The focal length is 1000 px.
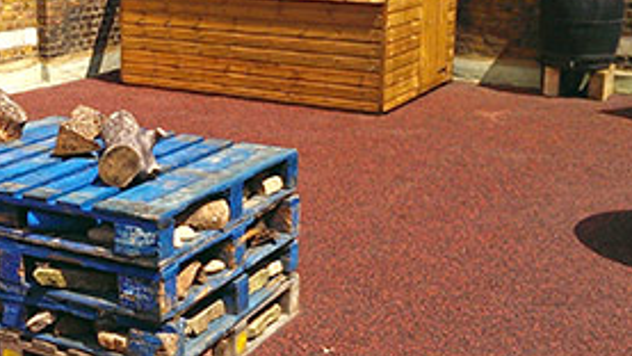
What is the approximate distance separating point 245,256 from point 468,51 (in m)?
8.25

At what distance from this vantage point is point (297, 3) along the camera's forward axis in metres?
9.93

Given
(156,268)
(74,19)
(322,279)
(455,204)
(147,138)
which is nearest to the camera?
(156,268)

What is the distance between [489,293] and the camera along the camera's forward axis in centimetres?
545

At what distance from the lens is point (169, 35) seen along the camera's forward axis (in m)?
10.7

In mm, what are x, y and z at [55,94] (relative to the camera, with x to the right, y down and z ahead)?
(-2779, -882, 10452)

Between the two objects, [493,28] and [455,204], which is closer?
[455,204]

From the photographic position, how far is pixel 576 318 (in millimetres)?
5190

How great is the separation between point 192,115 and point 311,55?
1.37 metres

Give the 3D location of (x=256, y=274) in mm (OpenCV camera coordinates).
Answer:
(-275, 443, 4632)

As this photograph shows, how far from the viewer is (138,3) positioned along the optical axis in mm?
10773

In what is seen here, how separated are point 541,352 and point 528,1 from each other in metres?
7.66

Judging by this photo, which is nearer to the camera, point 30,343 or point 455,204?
point 30,343

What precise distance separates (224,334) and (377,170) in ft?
12.4

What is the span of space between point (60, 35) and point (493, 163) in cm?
532

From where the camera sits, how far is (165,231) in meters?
3.80

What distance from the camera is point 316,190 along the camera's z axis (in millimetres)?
7220

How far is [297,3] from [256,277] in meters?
5.75

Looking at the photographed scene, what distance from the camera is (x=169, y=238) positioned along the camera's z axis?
385 cm

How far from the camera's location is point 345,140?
8827mm

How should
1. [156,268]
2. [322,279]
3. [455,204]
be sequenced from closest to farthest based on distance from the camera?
[156,268], [322,279], [455,204]

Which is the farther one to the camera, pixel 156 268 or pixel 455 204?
pixel 455 204

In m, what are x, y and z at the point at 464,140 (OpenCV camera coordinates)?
(1.30, -0.34, 9.08)
